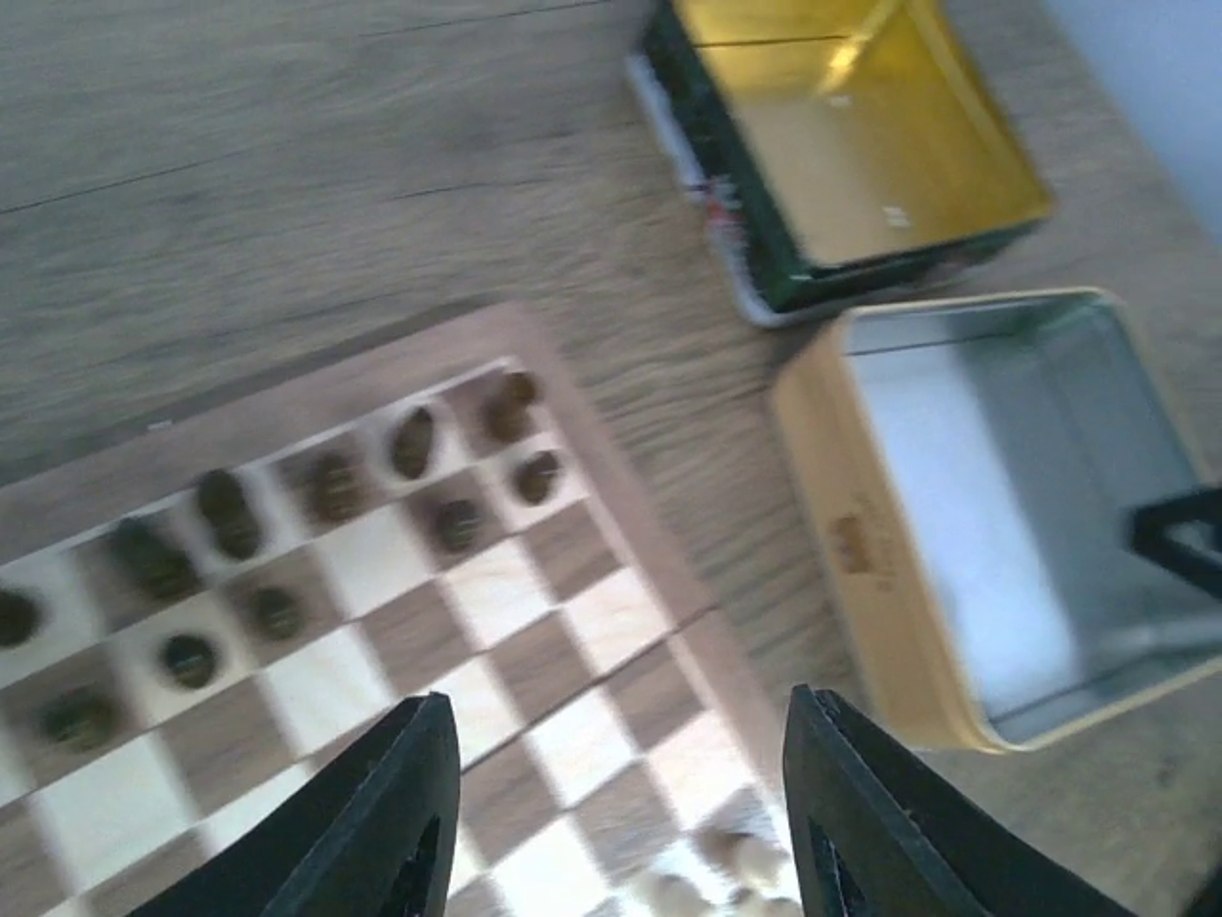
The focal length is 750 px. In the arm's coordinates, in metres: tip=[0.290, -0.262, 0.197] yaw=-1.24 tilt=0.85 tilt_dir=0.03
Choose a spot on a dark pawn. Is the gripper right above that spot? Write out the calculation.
Dark pawn: pixel (537, 476)
Going straight down, the gripper lands at: (451, 749)
Offset right in the image ≈ 0.018 m
Offset up in the image ≈ 0.086 m
Image right, in the arm's axes = (cos(yaw), sin(yaw)) = (cos(-1.24), sin(-1.24)) = (0.325, -0.946)
Image up, in the arm's axes = (-sin(yaw), cos(yaw)) = (0.946, 0.325)
Move = offset right * image right + offset up * image up = 0.018 * (0.325, -0.946) + 0.086 * (0.946, 0.325) = (0.087, 0.011) m
Target = tip + move = (0.290, -0.262) + (0.087, 0.011) = (0.377, -0.251) m
Distance to move = sqrt(0.087^2 + 0.011^2) = 0.088 m
Lined up (within 0.02 m)? 0.088 >= 0.02, so no
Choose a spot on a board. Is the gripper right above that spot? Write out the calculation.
Board: pixel (621, 734)
Going straight down, the gripper lands at: (451, 749)
Offset right in the image ≈ 0.054 m
Offset up in the image ≈ 0.005 m
Image right, in the arm's axes = (cos(yaw), sin(yaw)) = (cos(-1.24), sin(-1.24)) = (0.325, -0.946)
Image up, in the arm's axes = (-sin(yaw), cos(yaw)) = (0.946, 0.325)
Move = offset right * image right + offset up * image up = 0.054 * (0.325, -0.946) + 0.005 * (0.946, 0.325) = (0.022, -0.049) m
Target = tip + move = (0.290, -0.262) + (0.022, -0.049) = (0.312, -0.311) m
Distance to move = sqrt(0.022^2 + (-0.049)^2) = 0.054 m
Lined up (within 0.02 m)? 0.054 >= 0.02, so no
